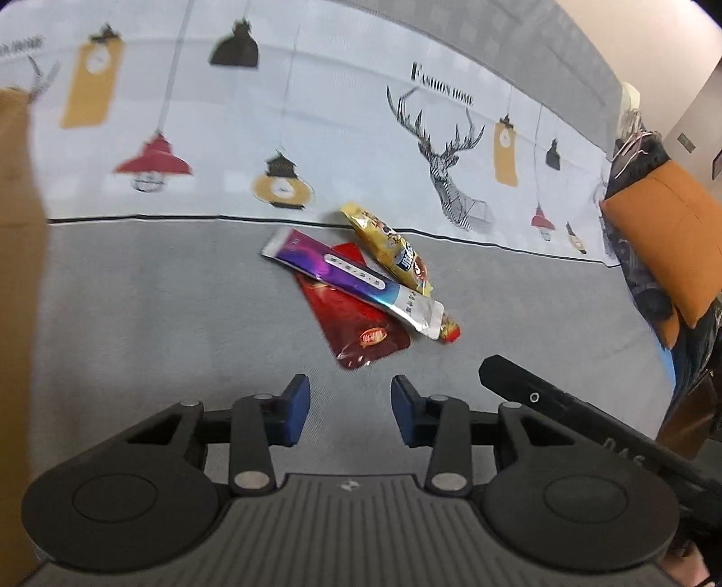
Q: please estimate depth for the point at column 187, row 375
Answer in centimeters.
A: 19.7 cm
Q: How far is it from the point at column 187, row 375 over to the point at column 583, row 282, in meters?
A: 0.662 m
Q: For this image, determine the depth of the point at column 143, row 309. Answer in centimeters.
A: 20.6 cm
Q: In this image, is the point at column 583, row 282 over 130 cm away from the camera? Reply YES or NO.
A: NO
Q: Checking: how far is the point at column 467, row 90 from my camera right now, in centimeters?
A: 43.6 cm
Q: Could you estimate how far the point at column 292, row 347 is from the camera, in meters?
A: 0.242 m
